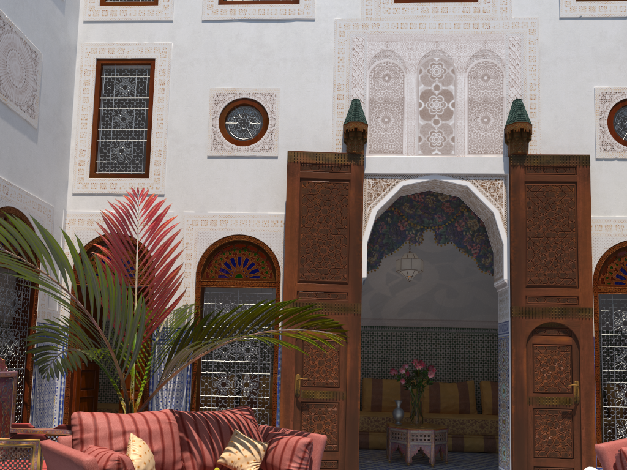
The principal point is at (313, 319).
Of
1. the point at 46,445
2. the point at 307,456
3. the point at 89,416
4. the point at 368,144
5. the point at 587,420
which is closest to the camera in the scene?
the point at 46,445

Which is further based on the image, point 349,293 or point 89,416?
point 349,293

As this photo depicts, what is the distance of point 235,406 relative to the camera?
6.27 m

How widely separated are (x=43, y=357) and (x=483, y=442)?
161 inches

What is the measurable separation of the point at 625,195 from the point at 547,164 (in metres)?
0.63

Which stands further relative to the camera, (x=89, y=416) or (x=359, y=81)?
(x=359, y=81)

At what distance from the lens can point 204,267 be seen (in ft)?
13.4

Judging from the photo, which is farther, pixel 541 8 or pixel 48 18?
pixel 541 8

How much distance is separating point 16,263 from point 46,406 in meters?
1.58

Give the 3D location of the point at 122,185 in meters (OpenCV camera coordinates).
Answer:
(-1.48, -1.04, 4.15)

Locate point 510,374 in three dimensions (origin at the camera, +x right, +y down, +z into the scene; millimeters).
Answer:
(1421, 393, 3861)

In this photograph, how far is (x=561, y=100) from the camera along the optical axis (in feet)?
13.3

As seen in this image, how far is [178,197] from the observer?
4.13m

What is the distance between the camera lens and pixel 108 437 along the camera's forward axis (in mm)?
2610

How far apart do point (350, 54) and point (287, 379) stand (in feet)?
8.37

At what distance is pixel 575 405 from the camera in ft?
12.5

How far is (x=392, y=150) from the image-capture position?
160 inches

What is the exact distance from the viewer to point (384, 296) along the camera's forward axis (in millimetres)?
6302

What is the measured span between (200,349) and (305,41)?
107 inches

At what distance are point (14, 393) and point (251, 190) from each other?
2.15 m

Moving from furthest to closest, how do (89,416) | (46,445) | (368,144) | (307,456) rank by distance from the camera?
(368,144) → (307,456) → (89,416) → (46,445)

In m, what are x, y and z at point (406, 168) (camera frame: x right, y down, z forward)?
(0.70, -1.14, 4.05)

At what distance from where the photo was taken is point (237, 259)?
13.4 ft
